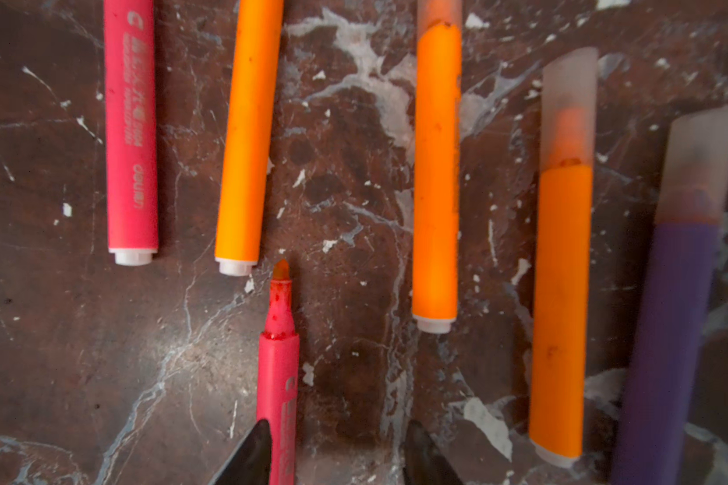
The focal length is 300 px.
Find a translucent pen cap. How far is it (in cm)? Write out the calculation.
Position in the image: (568, 93)
Endpoints: (565, 165), (570, 52)
Size in pixels = sqrt((570 - 565)^2 + (165 - 52)^2) = 113 px
True size: about 3.7 cm
Depth = focal length * true size / size in pixels = 300 * 3.7 / 113 = 9.8 cm
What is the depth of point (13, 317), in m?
0.125
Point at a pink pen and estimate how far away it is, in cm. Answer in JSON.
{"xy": [130, 42], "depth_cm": 10.6}
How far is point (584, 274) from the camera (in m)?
0.100
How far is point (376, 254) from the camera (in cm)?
11.6
